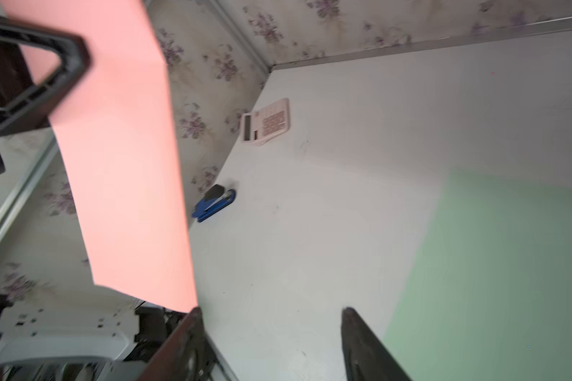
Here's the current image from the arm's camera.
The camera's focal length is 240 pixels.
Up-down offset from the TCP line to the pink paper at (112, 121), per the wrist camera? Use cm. 5.0 centimetres up
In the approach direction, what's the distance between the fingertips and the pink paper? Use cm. 9.5 centimetres
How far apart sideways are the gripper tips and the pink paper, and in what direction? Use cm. 10.3 centimetres to the left
